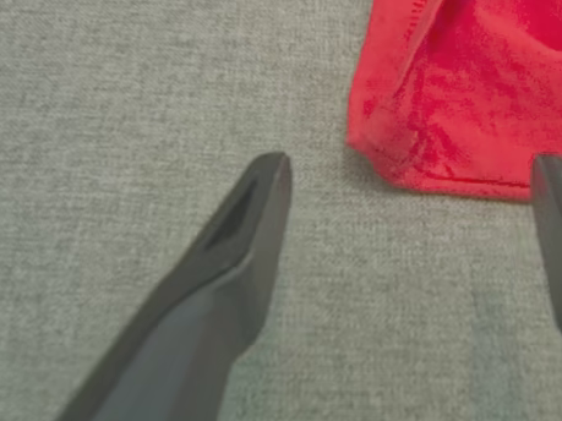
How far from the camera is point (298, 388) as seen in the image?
0.118 m

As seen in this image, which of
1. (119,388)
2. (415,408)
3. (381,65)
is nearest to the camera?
(119,388)

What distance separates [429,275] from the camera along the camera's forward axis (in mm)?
127

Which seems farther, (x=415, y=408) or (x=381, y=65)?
(x=381, y=65)

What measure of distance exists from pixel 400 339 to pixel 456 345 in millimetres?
11

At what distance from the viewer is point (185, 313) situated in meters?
0.077

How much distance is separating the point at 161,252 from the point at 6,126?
0.050 metres

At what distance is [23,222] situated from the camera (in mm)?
136

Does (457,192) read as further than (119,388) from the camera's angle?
Yes

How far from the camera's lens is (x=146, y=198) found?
0.453 feet

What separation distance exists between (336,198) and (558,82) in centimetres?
6.4

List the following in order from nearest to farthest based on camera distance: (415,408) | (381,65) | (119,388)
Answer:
(119,388)
(415,408)
(381,65)

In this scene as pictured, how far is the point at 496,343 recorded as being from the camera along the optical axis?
119 mm

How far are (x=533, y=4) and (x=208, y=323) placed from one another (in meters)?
0.124

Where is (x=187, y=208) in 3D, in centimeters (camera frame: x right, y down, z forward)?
(-1.9, -0.1, 13.6)

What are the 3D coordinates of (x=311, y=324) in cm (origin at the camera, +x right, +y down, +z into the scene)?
(0.7, 2.3, 12.3)

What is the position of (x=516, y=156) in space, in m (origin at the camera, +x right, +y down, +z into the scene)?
(0.056, -0.013, 0.137)

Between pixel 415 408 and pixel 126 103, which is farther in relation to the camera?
pixel 126 103

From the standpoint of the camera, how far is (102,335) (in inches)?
4.91

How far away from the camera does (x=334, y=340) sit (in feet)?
0.400

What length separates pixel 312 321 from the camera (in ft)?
0.406

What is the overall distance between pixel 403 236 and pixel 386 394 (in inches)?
1.30
